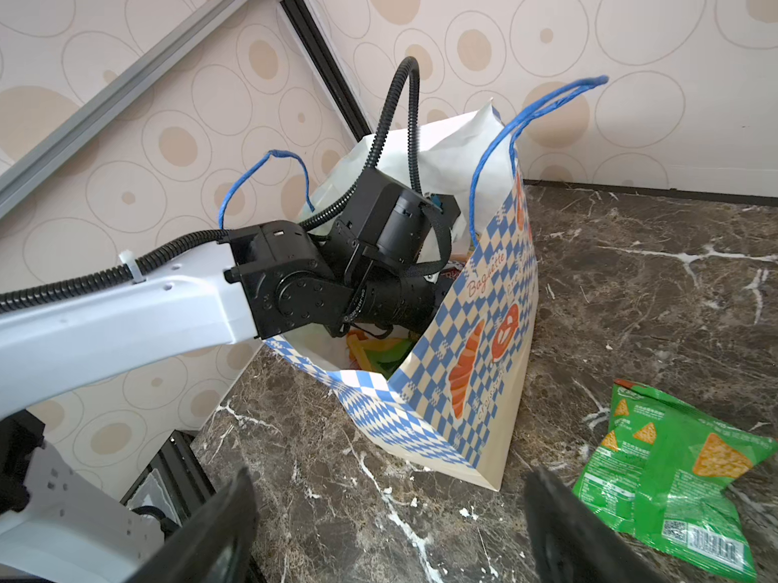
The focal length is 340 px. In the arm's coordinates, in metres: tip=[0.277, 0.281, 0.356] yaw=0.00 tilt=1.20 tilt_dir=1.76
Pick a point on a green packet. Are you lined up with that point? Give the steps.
Green packet: at (668, 458)
Where the gripper would land if lowered vertically: (541, 562)
Error right in the image ≈ 0.129 m
Error up in the image ≈ 0.060 m
Image right, in the arm's axes = (cos(yaw), sin(yaw)) = (cos(0.00), sin(0.00)) = (1.000, 0.000)
Image up, in the arm's axes = (-sin(yaw), cos(yaw)) = (0.000, 1.000)
Move = error right * image right + error up * image up = 0.129 * (1.000, 0.000) + 0.060 * (0.000, 1.000) = (0.129, 0.060) m
Target = tip + move = (0.277, 0.281) + (0.129, 0.060) = (0.406, 0.341) m
Distance to move = sqrt(0.129^2 + 0.060^2) = 0.142 m
Lined up (within 0.02 m)? 0.142 >= 0.02, so no
